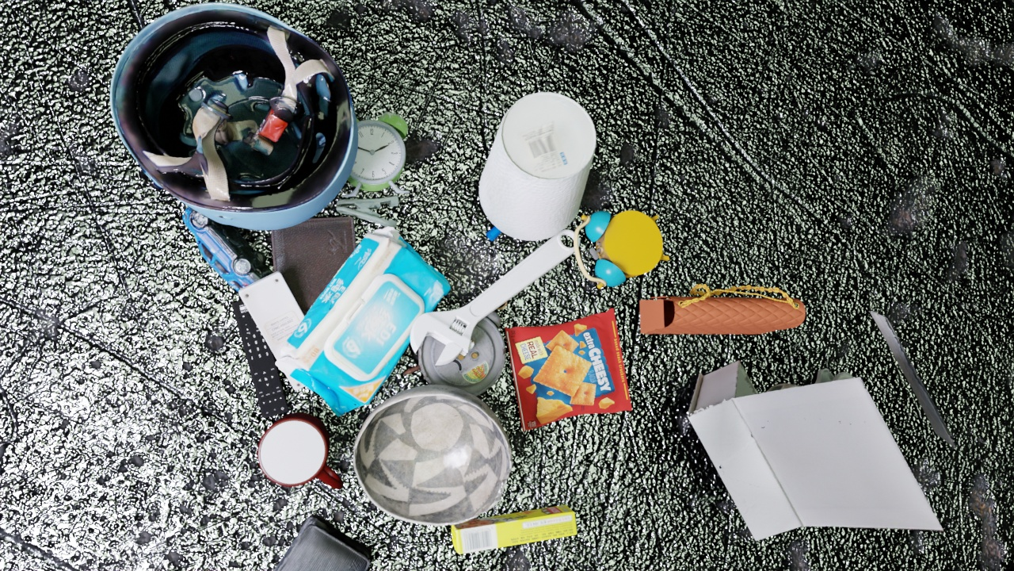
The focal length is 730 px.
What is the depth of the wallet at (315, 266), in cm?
86.6
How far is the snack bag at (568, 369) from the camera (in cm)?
91.1
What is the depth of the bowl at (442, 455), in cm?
84.0
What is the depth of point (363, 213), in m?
0.877
